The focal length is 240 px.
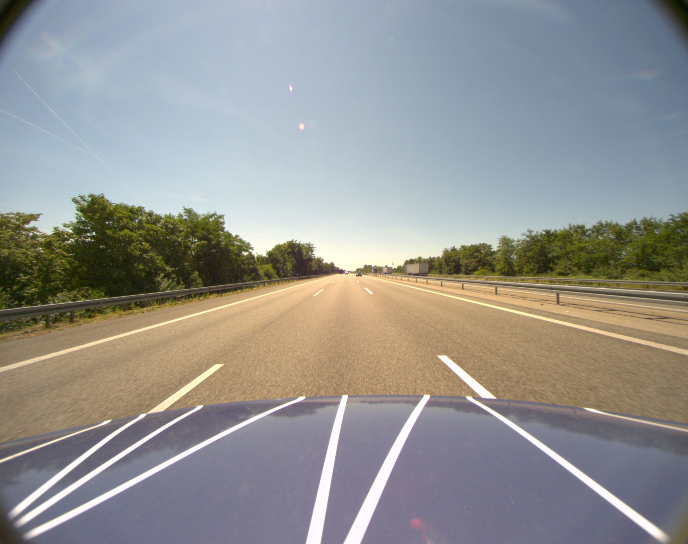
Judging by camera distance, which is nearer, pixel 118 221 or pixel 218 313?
pixel 218 313

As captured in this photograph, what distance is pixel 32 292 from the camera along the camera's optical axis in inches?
400

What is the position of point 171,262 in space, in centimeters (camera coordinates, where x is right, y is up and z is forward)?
(-1525, 105, 2123)

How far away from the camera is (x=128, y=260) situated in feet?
52.5

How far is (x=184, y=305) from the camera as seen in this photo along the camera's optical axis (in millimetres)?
13426

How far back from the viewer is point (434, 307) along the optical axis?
413 inches

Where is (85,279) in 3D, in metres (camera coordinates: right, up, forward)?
(-16.01, -0.30, 14.91)

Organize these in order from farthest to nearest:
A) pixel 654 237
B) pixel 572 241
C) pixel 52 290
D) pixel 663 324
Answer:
pixel 572 241 → pixel 654 237 → pixel 52 290 → pixel 663 324

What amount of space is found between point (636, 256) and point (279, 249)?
54097 millimetres

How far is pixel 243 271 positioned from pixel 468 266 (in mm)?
51756

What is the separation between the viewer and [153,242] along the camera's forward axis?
18155mm

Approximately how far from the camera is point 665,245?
23.6 m

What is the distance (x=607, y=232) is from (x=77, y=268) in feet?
173

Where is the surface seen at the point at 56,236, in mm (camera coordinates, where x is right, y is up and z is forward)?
(-15750, 2068, 13166)

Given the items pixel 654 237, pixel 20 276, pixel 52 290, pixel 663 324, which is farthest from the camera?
pixel 654 237

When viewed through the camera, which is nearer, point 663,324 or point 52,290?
point 663,324

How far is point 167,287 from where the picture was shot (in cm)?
1685

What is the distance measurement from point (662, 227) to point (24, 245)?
4812 cm

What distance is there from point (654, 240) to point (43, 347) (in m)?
43.7

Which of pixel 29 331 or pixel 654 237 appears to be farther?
pixel 654 237

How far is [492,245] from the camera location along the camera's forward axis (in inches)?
2375

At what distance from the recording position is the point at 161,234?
20.2m

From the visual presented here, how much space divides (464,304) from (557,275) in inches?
1305
